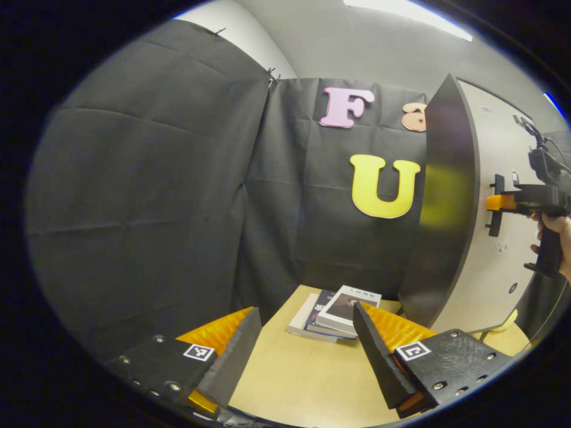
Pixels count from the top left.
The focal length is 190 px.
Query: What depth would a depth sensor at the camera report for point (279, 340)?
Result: 48.9 cm
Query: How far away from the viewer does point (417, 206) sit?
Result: 76.4 cm
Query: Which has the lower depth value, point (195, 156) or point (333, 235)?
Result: Point (195, 156)
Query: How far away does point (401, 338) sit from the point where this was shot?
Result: 7.3 cm
